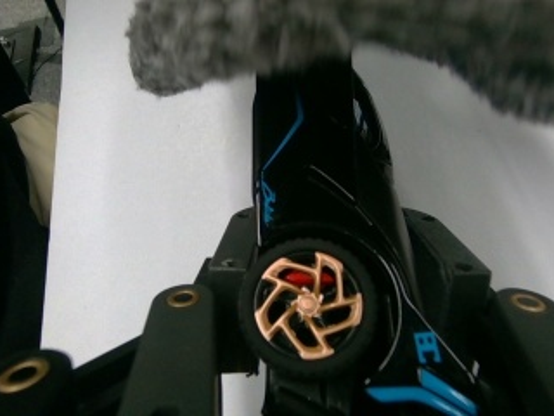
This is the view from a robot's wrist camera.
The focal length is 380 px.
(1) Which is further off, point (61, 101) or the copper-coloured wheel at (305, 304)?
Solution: point (61, 101)
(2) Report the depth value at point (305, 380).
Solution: 6.2 centimeters
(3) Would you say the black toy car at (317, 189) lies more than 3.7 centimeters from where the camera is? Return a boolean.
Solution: true
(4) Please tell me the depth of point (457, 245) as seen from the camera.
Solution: 7.8 centimeters
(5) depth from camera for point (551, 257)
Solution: 12.4 centimeters
